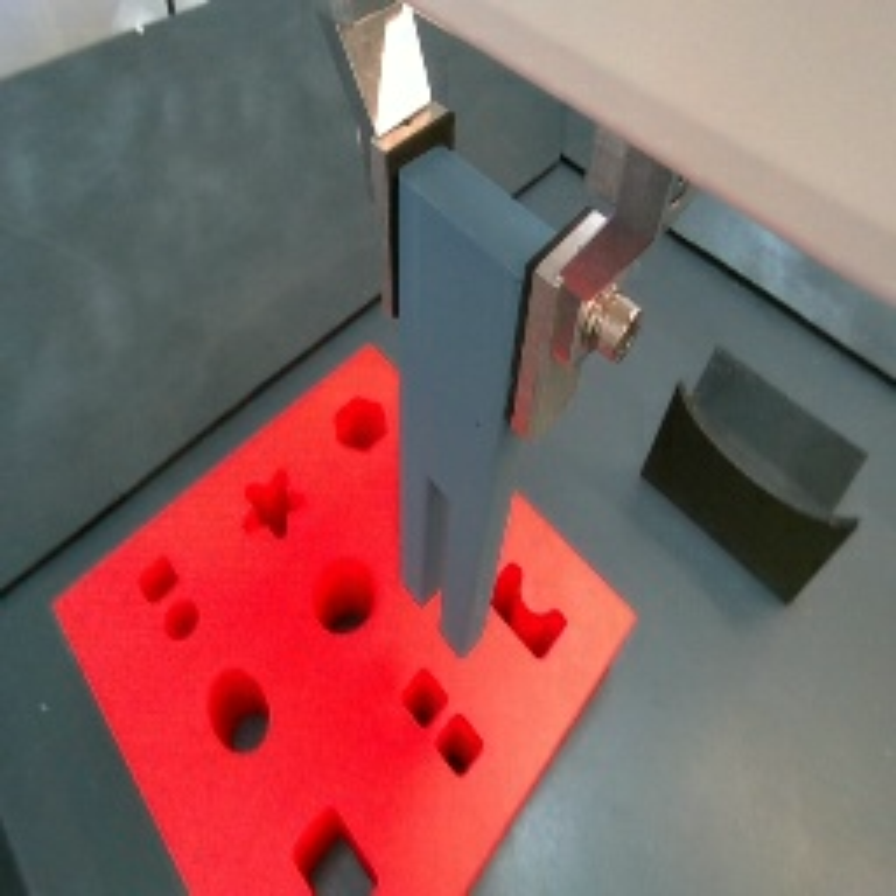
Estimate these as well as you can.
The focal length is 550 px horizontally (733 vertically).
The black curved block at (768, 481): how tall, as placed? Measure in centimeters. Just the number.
6.3
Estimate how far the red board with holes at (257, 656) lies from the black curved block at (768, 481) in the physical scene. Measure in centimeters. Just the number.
37.5
